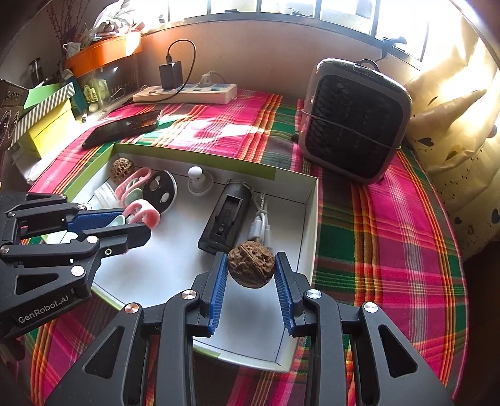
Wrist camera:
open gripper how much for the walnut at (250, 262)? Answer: The walnut at (250, 262) measures 27 mm across.
